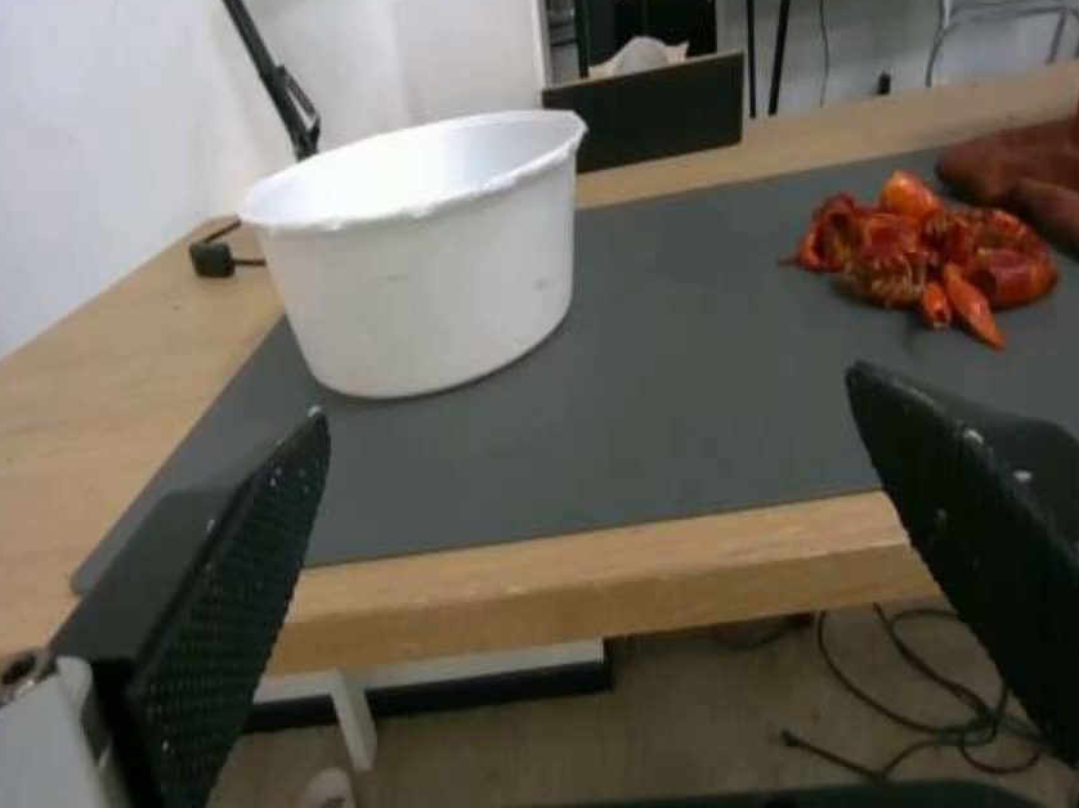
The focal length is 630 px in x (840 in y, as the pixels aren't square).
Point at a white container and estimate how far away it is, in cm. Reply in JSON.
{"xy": [417, 246], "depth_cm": 33.3}
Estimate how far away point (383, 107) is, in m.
0.860
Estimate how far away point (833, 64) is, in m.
2.539
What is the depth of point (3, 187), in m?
0.901
